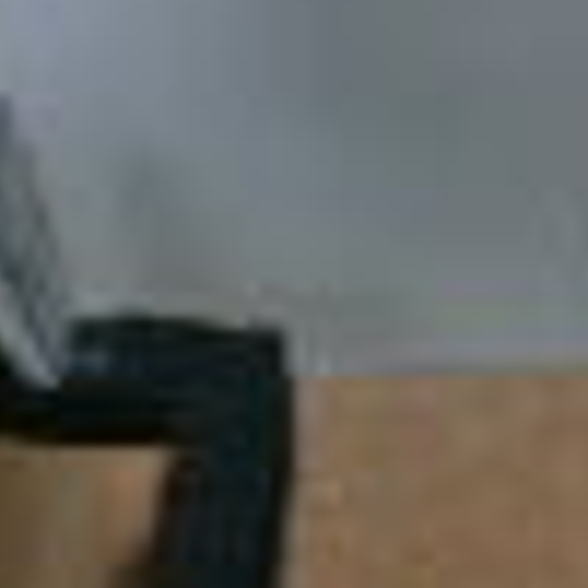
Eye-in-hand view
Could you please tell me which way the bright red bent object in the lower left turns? It's black, not red, and bends downward.
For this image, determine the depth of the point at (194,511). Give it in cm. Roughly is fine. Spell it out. Twenty-six centimetres.
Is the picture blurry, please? Yes, it's quite blurry.
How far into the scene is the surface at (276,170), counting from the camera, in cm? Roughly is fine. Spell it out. Forty-seven centimetres.
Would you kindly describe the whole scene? A plain, bluish-grey surface fills most of the upper part of this soft-focus view, with a speckled tan surface at the lower right. A black, angular shape bends near the lower left, and a pale grey, pointed shape comes in from the left edge.
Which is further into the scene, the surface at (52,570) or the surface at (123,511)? The surface at (123,511).
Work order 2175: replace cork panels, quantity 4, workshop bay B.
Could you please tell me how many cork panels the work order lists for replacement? The work order lists 4 cork panels for replacement.
